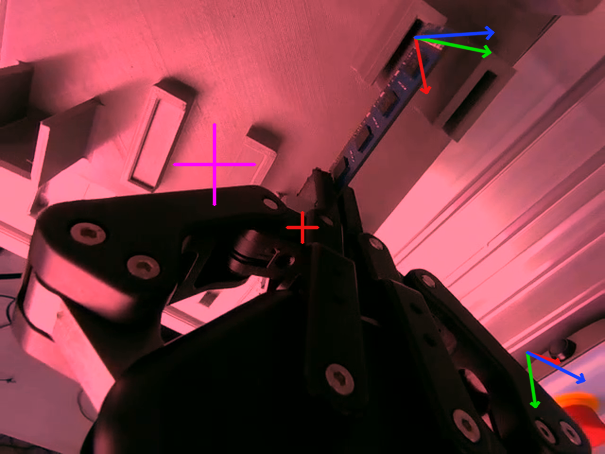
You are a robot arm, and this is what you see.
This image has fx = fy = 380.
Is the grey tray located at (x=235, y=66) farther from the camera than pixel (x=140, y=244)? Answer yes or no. yes
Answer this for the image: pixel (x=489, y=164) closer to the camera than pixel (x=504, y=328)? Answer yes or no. yes
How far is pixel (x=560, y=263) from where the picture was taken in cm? 22.9 centimetres
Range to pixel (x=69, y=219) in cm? 7.7 centimetres
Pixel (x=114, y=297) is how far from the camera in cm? 6.9 centimetres
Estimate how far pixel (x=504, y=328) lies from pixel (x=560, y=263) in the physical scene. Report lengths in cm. 6.1 centimetres
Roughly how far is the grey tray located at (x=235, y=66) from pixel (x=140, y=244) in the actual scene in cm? 12.1 centimetres
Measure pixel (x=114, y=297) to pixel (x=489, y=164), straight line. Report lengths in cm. 19.1 centimetres
